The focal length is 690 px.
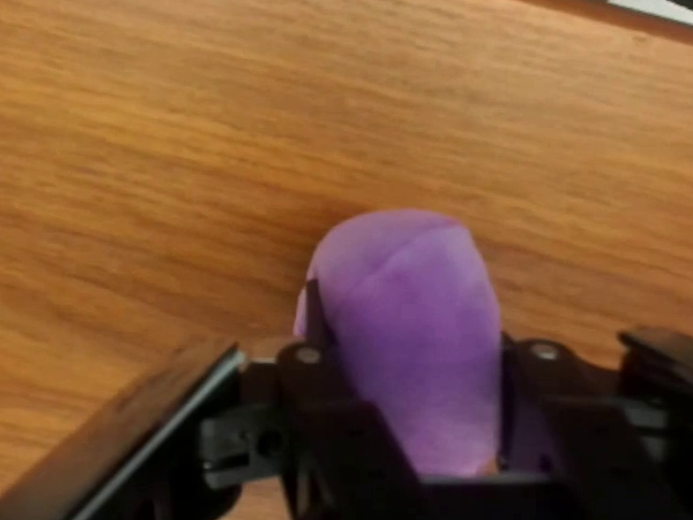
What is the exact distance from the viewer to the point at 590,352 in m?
0.22

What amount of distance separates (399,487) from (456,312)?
2.55 inches

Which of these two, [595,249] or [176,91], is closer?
[176,91]

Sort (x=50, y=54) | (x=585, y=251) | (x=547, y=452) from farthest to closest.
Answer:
(x=585, y=251), (x=50, y=54), (x=547, y=452)

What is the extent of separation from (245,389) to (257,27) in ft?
0.35

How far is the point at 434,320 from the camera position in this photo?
0.479 feet

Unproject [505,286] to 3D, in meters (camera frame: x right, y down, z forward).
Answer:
(0.046, 0.008, 0.209)

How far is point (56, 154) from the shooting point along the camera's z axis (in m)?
0.18

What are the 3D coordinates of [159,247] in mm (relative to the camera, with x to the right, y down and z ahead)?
(-54, -4, 194)

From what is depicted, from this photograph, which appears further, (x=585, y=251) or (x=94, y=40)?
(x=585, y=251)

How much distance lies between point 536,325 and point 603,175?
0.05 m

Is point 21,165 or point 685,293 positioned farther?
point 685,293

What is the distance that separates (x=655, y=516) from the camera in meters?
0.08

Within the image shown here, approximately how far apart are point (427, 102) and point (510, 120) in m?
0.02

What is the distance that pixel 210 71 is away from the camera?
18.3 centimetres

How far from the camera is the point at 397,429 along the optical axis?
0.10 m

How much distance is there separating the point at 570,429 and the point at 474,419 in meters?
0.04

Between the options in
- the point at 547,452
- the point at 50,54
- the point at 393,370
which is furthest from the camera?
the point at 50,54

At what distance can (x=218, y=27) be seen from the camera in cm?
18.0

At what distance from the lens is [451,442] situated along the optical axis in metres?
0.14

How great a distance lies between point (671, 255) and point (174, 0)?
158 millimetres

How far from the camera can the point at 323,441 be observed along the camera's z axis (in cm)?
9.8

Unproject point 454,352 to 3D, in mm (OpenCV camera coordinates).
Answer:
(21, 18, 141)
